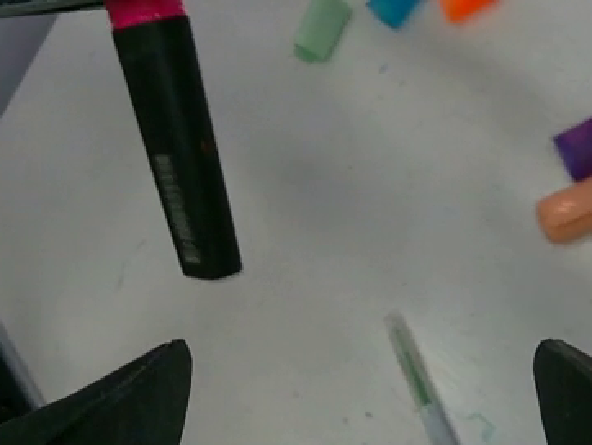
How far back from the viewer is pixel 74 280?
0.528 meters

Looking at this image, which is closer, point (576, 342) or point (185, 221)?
point (185, 221)

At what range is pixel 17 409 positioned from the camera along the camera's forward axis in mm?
508

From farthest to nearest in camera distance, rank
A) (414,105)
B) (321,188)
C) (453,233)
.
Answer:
(321,188)
(414,105)
(453,233)

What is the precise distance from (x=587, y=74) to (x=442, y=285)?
0.132 metres

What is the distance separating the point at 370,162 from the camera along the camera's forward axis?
38.3 centimetres

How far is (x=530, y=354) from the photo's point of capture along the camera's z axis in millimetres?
302

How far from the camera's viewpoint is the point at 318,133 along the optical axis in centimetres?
41.2

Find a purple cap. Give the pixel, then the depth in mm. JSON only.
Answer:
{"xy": [589, 141], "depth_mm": 293}

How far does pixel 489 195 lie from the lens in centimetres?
33.3

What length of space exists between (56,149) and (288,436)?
34.4 cm

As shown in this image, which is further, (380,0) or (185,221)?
(380,0)

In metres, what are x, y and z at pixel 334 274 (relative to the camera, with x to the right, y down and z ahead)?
(0.023, 0.031, 0.381)

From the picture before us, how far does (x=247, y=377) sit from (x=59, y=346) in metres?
0.194

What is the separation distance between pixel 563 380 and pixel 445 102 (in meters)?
0.261

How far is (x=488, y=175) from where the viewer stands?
13.23 inches

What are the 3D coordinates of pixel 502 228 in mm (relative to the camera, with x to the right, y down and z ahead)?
(107, 3, 325)

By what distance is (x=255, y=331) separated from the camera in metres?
0.407

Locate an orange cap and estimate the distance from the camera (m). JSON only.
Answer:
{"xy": [584, 210], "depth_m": 0.285}
